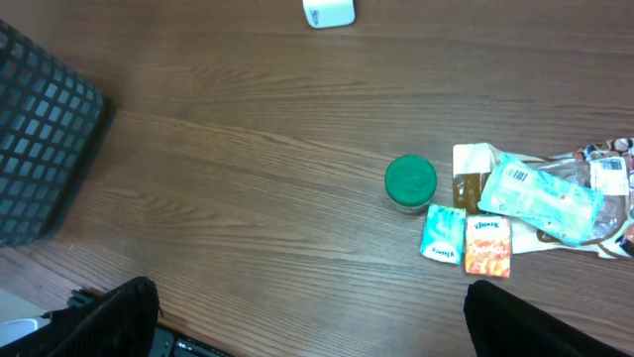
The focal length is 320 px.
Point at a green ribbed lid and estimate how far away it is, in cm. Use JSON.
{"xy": [410, 174], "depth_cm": 41.4}
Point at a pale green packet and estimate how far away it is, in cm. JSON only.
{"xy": [443, 233], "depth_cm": 43.2}
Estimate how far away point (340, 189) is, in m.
0.520
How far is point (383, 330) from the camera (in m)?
0.450
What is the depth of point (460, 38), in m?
0.529
